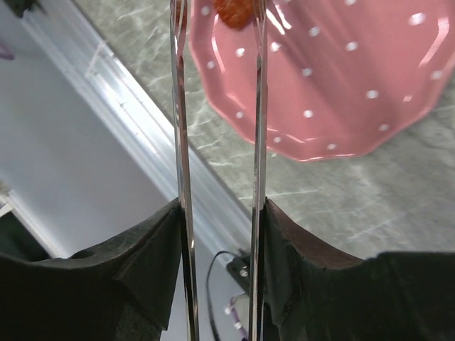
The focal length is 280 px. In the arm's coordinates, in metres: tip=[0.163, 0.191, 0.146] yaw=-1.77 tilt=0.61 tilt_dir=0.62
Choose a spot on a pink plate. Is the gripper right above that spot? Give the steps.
Pink plate: at (360, 67)
Spot straight below the gripper: (292, 132)
Gap right in the image ≈ 0.047 m
Gap up in the image ≈ 0.057 m
Image right, in the arm's axes = (cos(yaw), sin(yaw)) = (cos(-1.77), sin(-1.77)) = (-0.198, -0.980)
Image up, in the arm's axes = (-sin(yaw), cos(yaw)) = (0.980, -0.198)
Move = gap right * image right + gap up * image up = 0.047 * (-0.198, -0.980) + 0.057 * (0.980, -0.198) = (0.047, -0.057) m
Goal = tip + move = (0.163, 0.191) + (0.047, -0.057) = (0.210, 0.134) m
Distance to move = sqrt(0.047^2 + (-0.057)^2) = 0.074 m
Lined up (within 0.02 m)? 0.074 >= 0.02, so no
